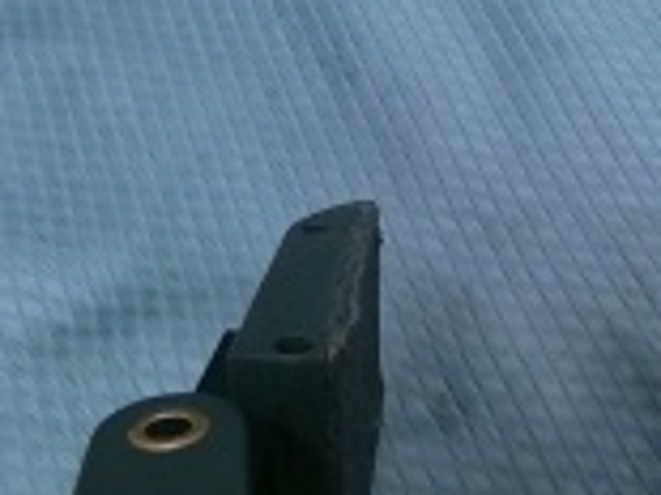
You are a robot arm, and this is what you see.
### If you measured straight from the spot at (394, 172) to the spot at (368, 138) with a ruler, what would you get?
0.007 m

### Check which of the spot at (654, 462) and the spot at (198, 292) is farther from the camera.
the spot at (198, 292)

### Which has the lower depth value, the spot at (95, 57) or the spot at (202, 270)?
the spot at (202, 270)

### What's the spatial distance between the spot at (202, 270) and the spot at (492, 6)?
0.060 m

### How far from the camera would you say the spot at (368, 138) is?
0.132 m

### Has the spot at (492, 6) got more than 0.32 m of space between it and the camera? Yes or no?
no

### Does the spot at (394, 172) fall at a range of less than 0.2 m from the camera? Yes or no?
yes

